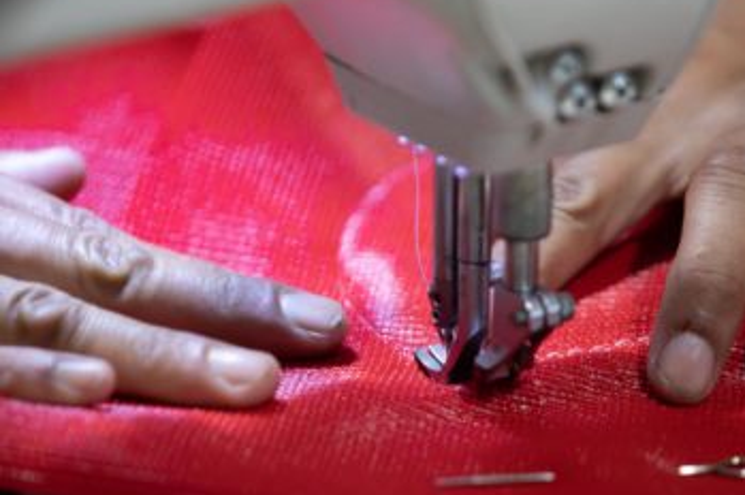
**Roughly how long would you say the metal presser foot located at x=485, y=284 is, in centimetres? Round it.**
4 cm.

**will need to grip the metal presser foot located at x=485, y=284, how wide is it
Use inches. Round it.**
About 1 in across.

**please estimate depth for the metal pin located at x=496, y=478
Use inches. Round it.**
19 in from the camera.

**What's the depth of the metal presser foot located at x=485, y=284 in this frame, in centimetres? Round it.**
It's about 50 cm away.

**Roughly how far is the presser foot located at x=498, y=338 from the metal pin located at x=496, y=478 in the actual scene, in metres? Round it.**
They're about 0.03 m apart.

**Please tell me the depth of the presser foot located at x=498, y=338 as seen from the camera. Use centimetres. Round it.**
50 cm from the camera.

